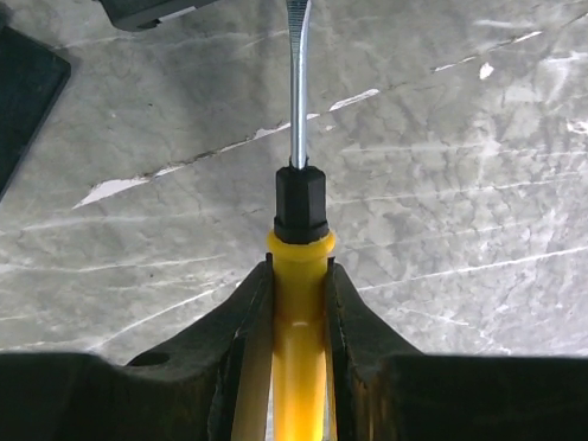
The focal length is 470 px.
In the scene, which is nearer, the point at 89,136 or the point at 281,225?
the point at 281,225

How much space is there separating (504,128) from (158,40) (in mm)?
143

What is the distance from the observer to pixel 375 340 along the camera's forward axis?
0.275 ft

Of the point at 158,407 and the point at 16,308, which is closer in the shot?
the point at 158,407

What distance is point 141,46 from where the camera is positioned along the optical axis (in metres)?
0.127

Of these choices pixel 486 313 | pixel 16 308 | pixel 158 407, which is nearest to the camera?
pixel 158 407

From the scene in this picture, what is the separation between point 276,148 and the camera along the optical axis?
0.168 metres

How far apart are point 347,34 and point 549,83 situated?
0.095 m

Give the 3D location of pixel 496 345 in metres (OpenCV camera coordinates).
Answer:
(0.187, 0.116, 0.423)

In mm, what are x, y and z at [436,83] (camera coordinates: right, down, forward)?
(51, -49, 165)

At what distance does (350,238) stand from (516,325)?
0.836ft

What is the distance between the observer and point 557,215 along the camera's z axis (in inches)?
10.48

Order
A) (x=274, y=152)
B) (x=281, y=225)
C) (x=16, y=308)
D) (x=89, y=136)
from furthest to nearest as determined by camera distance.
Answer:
(x=16, y=308) > (x=274, y=152) > (x=89, y=136) > (x=281, y=225)

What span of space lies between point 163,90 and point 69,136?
3.2cm

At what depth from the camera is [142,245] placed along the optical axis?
187 millimetres

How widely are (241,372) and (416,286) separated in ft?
0.741

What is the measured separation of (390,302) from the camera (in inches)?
11.48

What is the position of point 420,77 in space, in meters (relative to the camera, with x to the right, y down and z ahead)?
(0.044, -0.050, 0.161)

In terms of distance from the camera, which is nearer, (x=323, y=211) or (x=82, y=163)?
(x=323, y=211)

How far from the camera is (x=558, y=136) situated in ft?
0.685

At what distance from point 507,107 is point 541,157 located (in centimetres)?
4.9

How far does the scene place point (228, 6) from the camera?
0.125 metres

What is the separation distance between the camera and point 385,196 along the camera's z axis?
0.207 metres
